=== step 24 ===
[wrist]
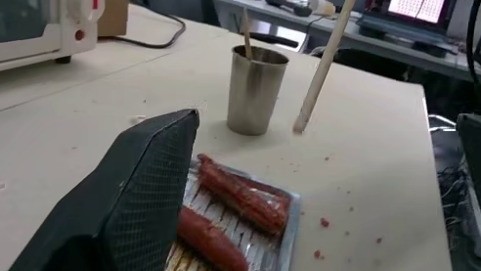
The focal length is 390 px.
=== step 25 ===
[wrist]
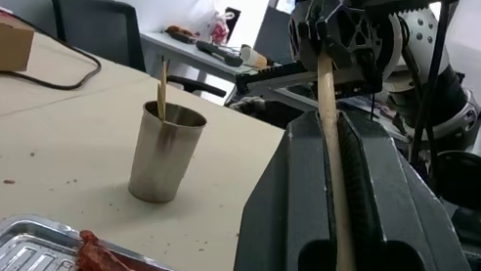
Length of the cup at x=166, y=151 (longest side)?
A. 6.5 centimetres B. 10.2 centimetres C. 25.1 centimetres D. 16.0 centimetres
B.
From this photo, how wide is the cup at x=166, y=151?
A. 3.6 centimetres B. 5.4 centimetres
B.
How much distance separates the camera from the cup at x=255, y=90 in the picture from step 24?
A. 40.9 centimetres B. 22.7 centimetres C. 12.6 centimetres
A.
